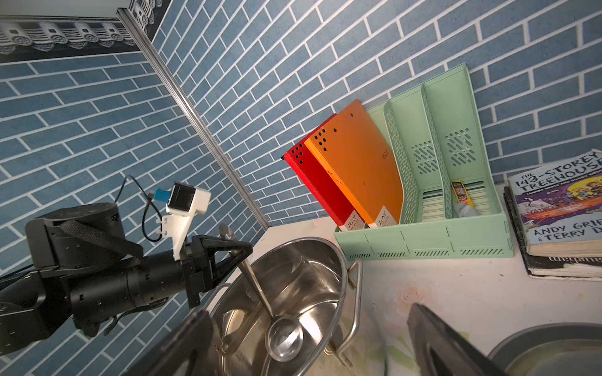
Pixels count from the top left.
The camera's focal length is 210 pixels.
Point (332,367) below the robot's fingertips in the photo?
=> Yes.
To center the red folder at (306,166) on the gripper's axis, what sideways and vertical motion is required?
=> It's 0.1 cm right and 6.9 cm down.
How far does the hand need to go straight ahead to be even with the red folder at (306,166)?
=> Still 38.4 cm.
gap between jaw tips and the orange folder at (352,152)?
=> 40.8 cm.
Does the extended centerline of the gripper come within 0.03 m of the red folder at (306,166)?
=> no
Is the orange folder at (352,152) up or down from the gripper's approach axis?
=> Go down.
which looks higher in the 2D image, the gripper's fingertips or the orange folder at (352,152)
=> The orange folder at (352,152) is higher in the 2D image.
